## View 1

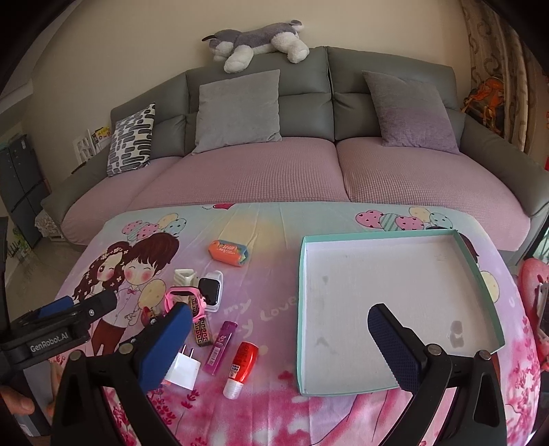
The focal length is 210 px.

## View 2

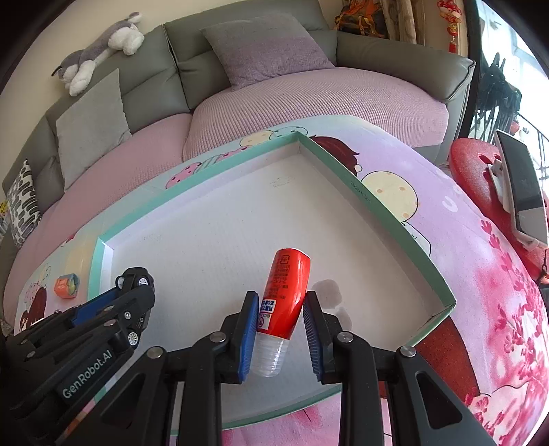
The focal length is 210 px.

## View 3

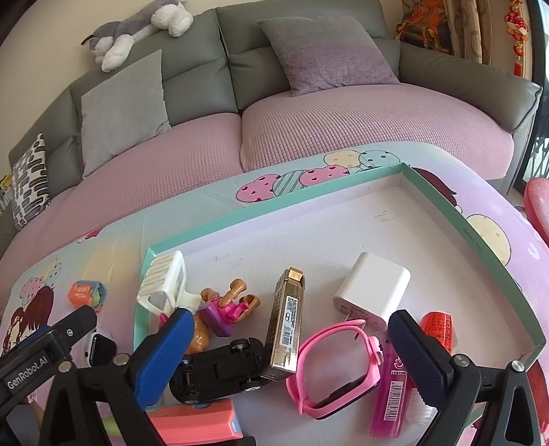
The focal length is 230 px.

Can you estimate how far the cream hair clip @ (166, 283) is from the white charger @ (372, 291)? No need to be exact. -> 142mm
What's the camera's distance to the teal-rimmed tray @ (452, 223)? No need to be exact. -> 166mm
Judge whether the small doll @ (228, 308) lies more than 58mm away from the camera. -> yes
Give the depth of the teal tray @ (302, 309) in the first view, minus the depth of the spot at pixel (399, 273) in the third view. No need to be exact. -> 109mm
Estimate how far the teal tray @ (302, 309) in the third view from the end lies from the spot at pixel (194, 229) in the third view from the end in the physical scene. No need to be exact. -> 298mm
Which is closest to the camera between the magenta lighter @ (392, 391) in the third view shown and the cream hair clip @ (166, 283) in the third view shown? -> the magenta lighter
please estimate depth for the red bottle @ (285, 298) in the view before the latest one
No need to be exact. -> 108mm
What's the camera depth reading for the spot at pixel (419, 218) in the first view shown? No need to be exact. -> 366mm
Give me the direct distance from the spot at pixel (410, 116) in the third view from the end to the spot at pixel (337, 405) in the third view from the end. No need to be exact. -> 936mm
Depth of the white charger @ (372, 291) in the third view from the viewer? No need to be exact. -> 134mm
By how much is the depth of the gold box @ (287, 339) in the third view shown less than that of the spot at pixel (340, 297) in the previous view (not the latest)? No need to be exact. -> 24mm
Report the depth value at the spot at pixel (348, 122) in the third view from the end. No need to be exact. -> 804mm
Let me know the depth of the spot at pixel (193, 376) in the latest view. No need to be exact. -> 122mm
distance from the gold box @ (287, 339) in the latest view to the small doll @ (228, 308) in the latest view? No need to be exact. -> 46mm
